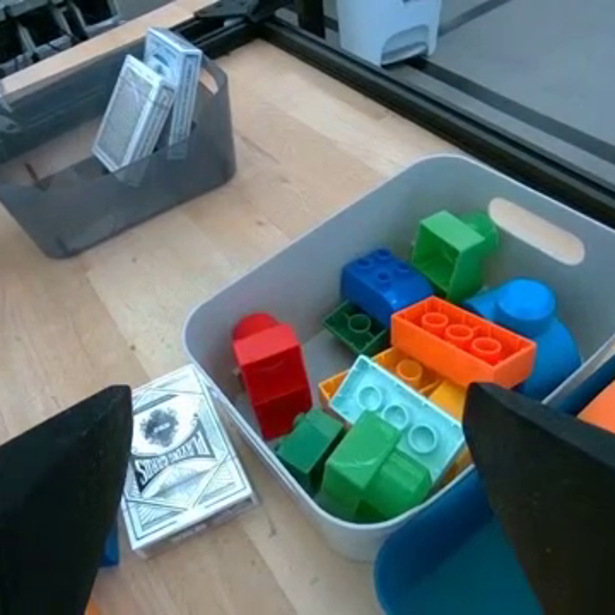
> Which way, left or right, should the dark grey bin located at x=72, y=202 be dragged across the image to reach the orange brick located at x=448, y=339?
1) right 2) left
1
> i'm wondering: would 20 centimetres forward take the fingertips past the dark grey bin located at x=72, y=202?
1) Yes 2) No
2
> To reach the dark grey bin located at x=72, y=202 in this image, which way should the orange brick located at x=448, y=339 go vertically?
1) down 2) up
2
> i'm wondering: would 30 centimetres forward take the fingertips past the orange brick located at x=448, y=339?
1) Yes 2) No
1
